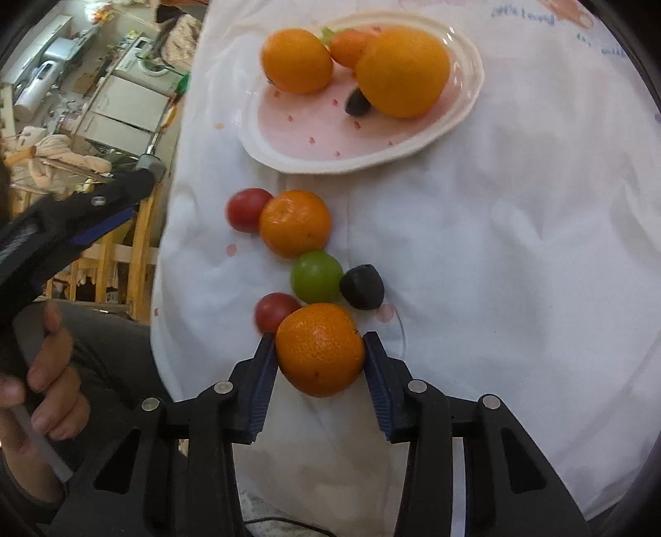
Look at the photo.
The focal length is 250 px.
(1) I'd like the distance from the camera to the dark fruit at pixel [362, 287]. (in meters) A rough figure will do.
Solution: 0.13 m from the camera.
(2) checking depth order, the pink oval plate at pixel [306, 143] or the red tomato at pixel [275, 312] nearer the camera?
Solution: The red tomato is nearer the lens.
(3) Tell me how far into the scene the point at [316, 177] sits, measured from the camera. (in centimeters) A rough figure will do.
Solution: That's 17 cm.
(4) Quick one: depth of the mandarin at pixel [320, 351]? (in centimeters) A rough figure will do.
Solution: 10 cm or so.
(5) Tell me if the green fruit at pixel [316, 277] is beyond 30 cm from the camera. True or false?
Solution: False.
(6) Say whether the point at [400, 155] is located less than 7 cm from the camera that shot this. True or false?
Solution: False.
